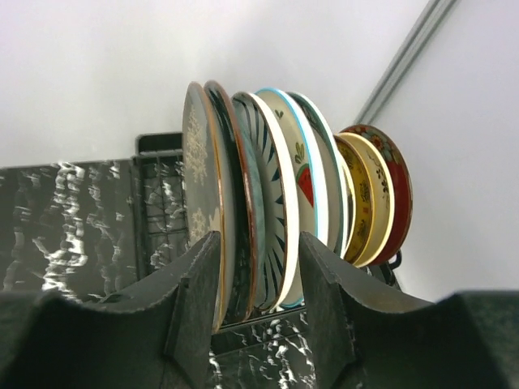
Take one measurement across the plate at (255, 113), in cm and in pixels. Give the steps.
True size ≈ 15.3 cm
Opposite edges: (259, 99), (281, 300)
Size in pixels = √((281 − 259)² + (300 − 99)²) = 202 px
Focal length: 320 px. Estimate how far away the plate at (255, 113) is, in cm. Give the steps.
Distance from the camera = focal length × true size ÷ size in pixels = 320 × 15.3 ÷ 202 = 24.2 cm
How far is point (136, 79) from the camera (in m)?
0.50
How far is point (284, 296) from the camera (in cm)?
24.1
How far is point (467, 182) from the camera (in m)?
0.50
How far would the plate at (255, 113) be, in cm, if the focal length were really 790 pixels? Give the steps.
Distance from the camera = focal length × true size ÷ size in pixels = 790 × 15.3 ÷ 202 = 59.8 cm
